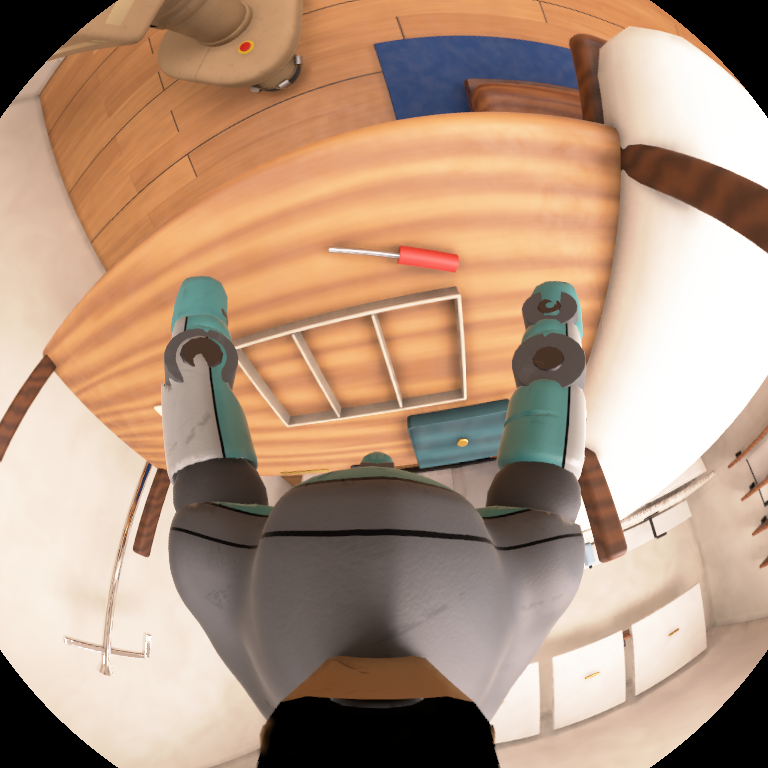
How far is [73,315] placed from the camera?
27.6 cm

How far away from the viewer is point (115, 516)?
831mm

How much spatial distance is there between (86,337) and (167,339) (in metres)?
0.236

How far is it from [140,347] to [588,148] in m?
0.670

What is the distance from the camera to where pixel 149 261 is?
246 millimetres

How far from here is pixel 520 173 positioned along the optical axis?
0.199m

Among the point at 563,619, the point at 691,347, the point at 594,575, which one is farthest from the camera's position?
the point at 594,575

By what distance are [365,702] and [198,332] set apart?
3.63 inches

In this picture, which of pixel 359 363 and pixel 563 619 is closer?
pixel 359 363

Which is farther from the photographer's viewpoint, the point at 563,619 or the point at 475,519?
the point at 563,619

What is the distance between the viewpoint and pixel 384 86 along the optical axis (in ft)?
1.850

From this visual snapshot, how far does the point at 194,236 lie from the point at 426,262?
261mm

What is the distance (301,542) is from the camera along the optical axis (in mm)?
28

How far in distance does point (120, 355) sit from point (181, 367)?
20.39 inches

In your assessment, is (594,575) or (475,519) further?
(594,575)

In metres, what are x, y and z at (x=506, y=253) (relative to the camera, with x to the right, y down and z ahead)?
(0.134, -0.143, 0.266)

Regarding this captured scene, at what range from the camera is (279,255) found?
267mm

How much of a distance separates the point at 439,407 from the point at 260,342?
0.961 ft

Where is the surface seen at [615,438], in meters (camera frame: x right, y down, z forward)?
(0.434, 0.102, 0.396)

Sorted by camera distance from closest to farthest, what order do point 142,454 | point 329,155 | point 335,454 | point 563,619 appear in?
point 329,155 < point 335,454 < point 142,454 < point 563,619

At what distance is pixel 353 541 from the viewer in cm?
2.7

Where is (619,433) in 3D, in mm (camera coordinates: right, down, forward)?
(431, 91, 383)

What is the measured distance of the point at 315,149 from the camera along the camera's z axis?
0.190 meters
